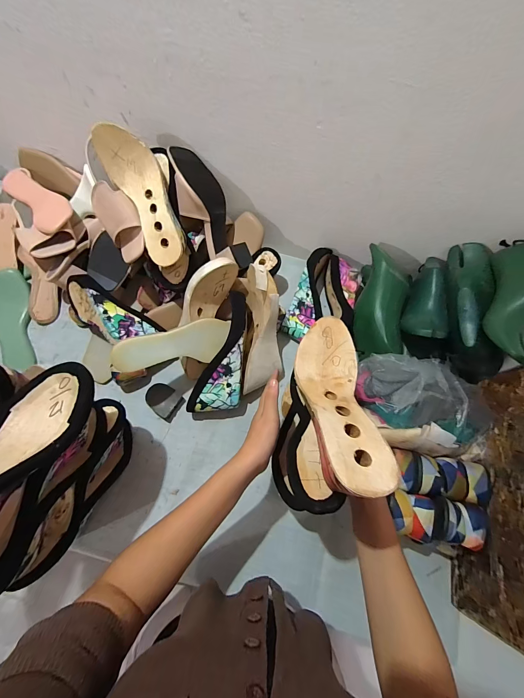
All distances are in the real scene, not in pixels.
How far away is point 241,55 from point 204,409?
0.531 m

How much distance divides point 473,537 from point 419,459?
4.80 inches

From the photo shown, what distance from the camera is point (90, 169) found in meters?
0.541

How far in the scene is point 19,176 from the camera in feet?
2.110

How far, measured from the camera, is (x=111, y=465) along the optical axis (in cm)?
49.5

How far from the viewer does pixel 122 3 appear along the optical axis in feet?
1.250

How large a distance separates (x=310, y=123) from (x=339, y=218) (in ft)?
0.620

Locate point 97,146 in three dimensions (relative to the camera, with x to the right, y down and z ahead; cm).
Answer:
(-26.7, -33.0, 47.2)

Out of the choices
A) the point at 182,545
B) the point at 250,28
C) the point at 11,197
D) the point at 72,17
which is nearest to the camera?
the point at 182,545

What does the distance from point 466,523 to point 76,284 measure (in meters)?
0.758

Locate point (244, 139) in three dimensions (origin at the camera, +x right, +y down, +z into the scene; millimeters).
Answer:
(-31, -360, 499)

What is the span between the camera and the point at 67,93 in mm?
505

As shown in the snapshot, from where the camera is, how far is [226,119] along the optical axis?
0.476 meters

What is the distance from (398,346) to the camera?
544 millimetres

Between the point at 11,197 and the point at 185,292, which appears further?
the point at 11,197

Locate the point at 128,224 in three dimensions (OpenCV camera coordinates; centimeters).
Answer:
(-23.1, -21.5, 50.2)

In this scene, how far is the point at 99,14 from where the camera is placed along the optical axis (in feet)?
1.304

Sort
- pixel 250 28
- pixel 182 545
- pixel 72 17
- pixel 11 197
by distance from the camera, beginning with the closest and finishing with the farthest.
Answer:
pixel 182 545 → pixel 250 28 → pixel 72 17 → pixel 11 197

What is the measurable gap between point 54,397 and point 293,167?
52.6 centimetres

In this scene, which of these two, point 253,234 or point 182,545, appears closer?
point 182,545

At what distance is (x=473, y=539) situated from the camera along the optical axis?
42.6cm

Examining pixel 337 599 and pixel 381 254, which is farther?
pixel 381 254

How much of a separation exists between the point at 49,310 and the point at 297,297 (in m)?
0.521
